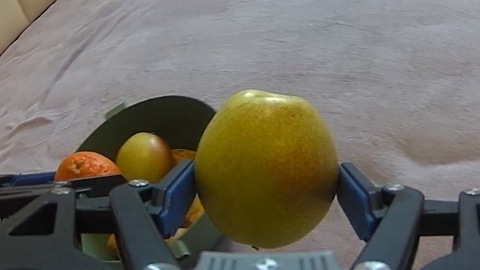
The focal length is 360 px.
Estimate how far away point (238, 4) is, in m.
0.680
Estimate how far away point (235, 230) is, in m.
0.122
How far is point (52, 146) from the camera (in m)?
0.499
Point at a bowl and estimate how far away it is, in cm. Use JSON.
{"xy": [178, 121], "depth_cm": 38.3}
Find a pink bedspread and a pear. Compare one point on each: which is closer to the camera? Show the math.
Pink bedspread: at (465, 25), depth ≈ 44.4 cm
Pear: at (266, 155), depth ≈ 11.7 cm
Comparison: 11.7 < 44.4
Answer: pear
